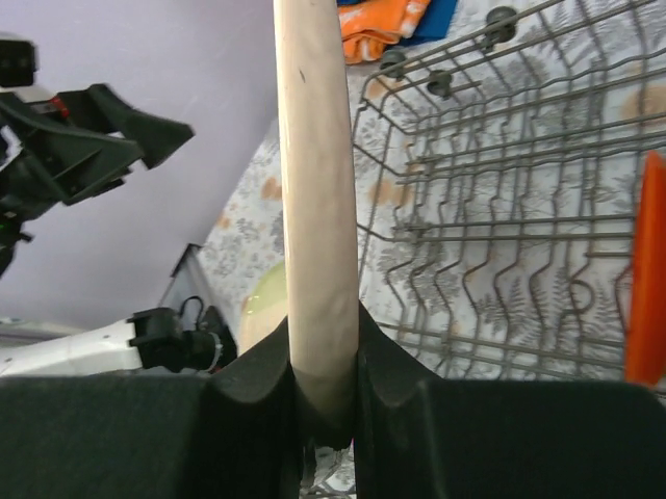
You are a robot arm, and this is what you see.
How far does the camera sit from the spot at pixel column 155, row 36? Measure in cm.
Approximately 68.1 centimeters.

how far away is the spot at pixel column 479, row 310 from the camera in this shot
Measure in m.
Approximately 0.390 meters.

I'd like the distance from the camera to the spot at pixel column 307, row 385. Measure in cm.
Depth: 8.9 centimeters.

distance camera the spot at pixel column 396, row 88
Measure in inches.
Approximately 18.7 inches.

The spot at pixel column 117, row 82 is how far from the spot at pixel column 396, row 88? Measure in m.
Just about 0.502 meters.

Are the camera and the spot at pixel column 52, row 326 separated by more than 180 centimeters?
No

